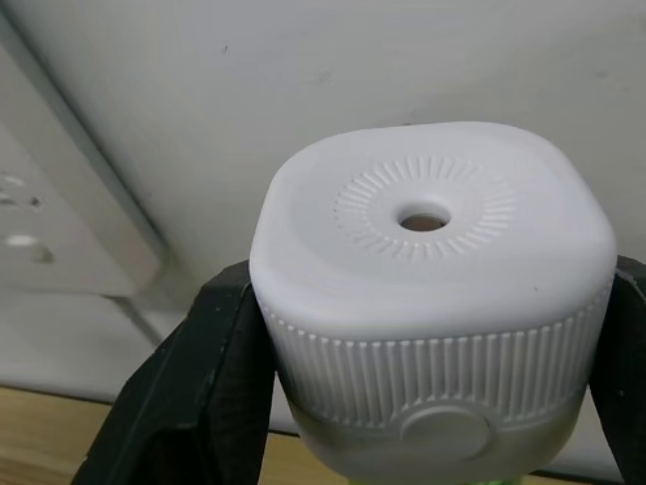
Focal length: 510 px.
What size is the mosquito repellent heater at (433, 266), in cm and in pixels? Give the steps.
Actual size: about 6.6 cm
Edge pixels: (421, 125), (453, 484)
Apparent size = sqrt((453 - 421)^2 + (484 - 125)^2) = 360 px
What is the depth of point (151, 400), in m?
0.060
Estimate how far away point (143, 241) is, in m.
0.216
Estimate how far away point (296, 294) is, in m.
0.069
